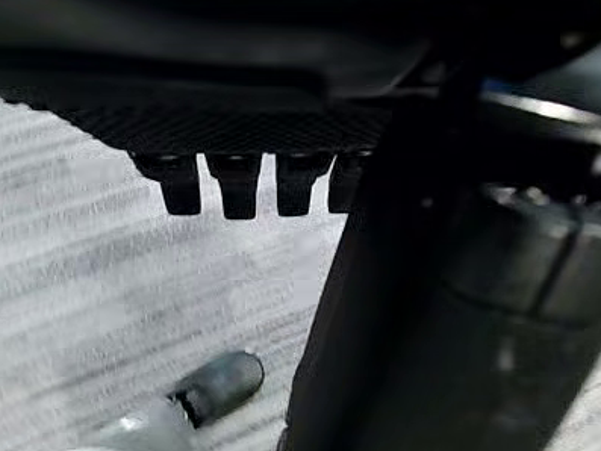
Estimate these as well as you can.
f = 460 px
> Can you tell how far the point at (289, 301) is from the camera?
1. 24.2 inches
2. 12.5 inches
1
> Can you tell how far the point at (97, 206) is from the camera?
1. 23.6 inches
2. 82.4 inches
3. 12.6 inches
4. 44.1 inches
1
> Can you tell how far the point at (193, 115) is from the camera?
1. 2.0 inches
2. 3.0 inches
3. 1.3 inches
2
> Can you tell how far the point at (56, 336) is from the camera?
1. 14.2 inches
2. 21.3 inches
2
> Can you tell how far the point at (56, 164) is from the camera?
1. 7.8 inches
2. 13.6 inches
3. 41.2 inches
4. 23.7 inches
4
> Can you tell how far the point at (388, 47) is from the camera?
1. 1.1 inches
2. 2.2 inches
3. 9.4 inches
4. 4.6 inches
2
